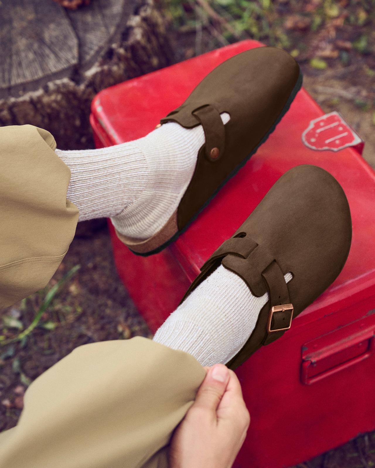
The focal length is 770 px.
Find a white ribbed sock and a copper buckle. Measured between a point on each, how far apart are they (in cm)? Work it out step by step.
White ribbed sock: at (136, 178), depth ~ 76.5 cm
Copper buckle: at (279, 310), depth ~ 71.3 cm
Gap in the image plane ~ 18.6 cm
Depth gap = 76.5 - 71.3 = 5.2 cm
Straight-line distance = sqrt(gap in the image plane**2 + depth gap**2) = sqrt(18.6**2 + 5.2**2) = 19.3 cm
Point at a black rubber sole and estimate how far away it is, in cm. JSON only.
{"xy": [232, 173], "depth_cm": 82.9}
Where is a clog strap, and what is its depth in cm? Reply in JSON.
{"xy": [248, 275], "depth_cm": 71.4}
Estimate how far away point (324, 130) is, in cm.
85.7
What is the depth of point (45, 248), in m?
0.65
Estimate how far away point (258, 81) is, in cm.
85.7
